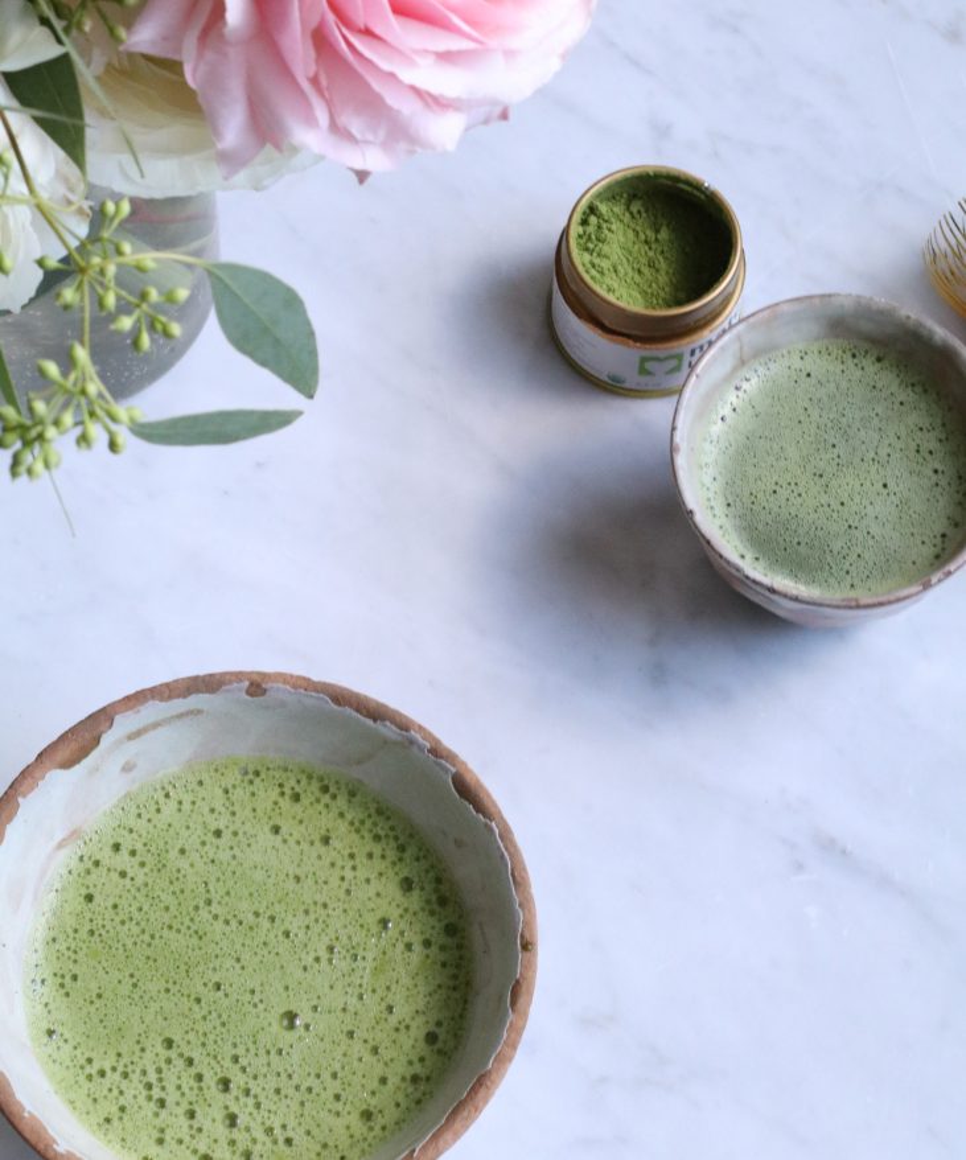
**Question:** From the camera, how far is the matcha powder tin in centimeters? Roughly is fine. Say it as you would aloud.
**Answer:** Eighty-seven centimetres.

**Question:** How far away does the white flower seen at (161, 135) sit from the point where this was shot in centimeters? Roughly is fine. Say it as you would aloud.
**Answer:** Sixty-eight centimetres.

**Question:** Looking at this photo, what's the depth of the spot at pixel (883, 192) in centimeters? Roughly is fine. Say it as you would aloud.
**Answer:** Ninety-two centimetres.

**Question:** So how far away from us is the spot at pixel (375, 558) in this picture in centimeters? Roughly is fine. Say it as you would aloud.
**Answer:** Eighty-seven centimetres.

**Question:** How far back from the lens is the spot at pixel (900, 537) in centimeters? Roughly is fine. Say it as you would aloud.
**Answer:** Eighty-six centimetres.

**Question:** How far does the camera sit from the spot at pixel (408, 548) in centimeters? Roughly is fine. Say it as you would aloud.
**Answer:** Eighty-eight centimetres.

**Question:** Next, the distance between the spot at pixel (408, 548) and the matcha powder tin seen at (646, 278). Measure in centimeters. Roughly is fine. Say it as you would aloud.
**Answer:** Twelve centimetres.

